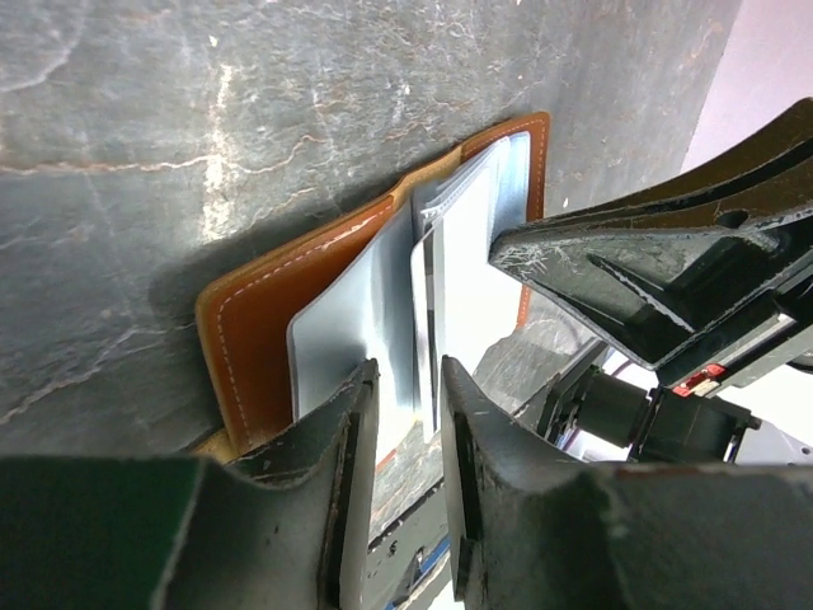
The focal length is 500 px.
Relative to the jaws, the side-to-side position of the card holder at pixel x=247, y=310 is 0.034 m to the left.
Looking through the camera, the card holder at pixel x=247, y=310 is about 0.106 m away.
